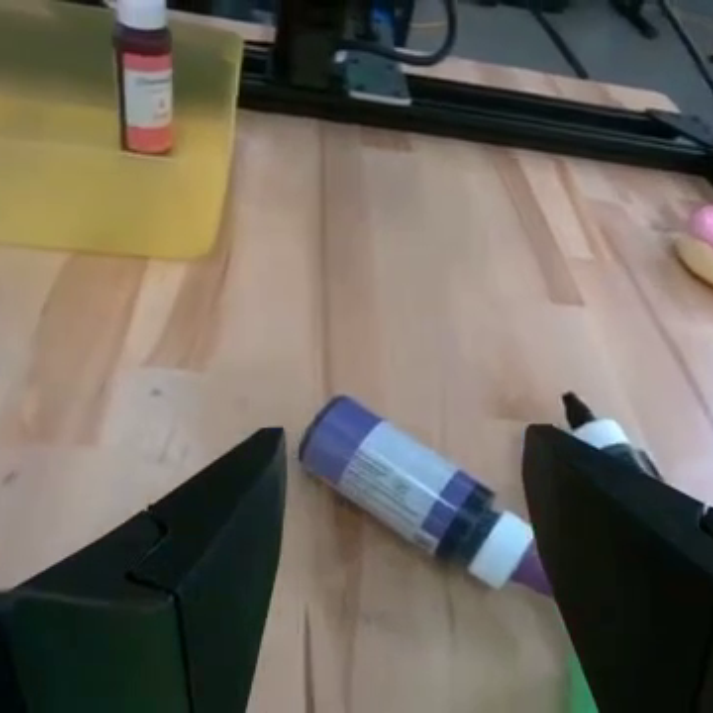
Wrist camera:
What's the image-vertical offset of the purple bottle from the gripper's line in the wrist camera, in inches?
3.2 in down

Looking down the gripper's axis, how far ahead of the tips is the purple bottle, in inches?
4.6 in

